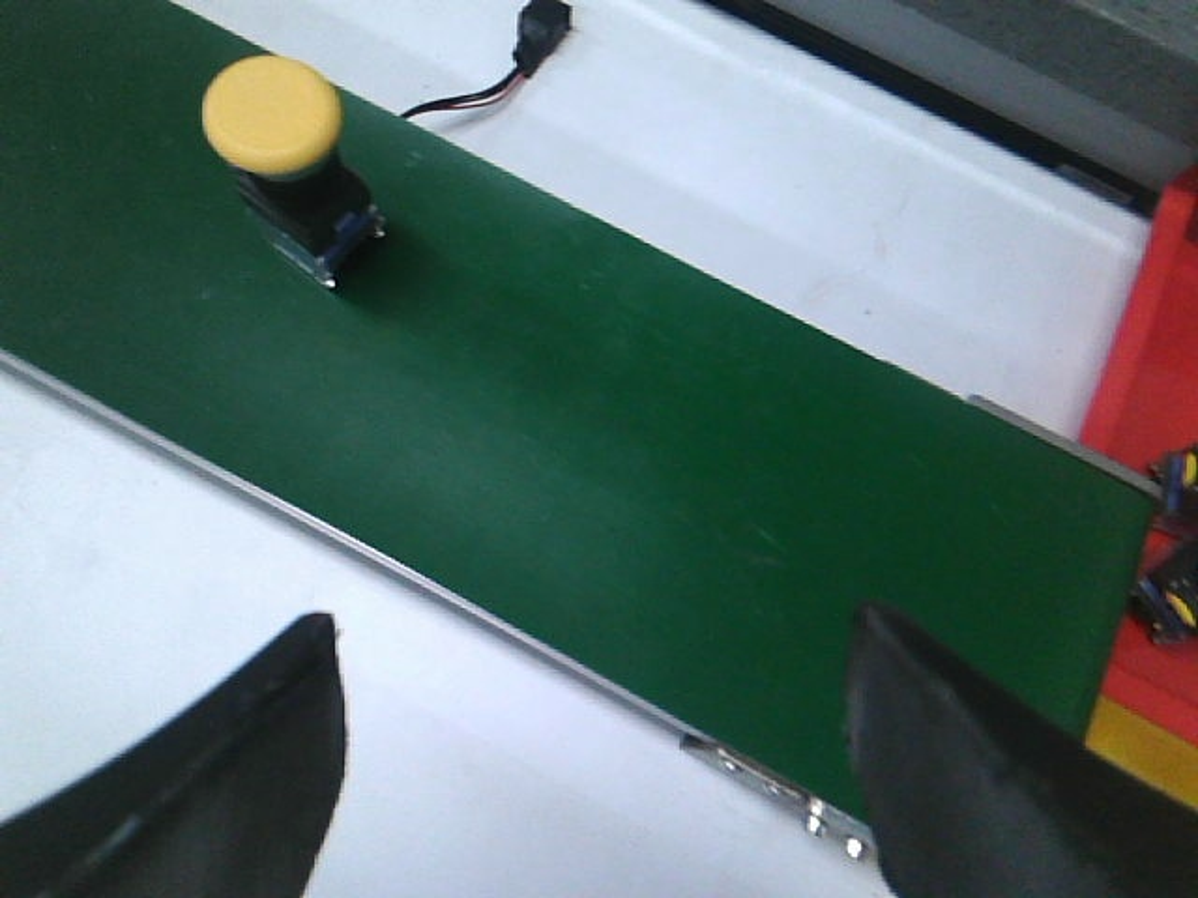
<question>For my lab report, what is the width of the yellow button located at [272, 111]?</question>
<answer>roughly 3.7 centimetres</answer>
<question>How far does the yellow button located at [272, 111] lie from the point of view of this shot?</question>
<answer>Maybe 26.4 centimetres.</answer>
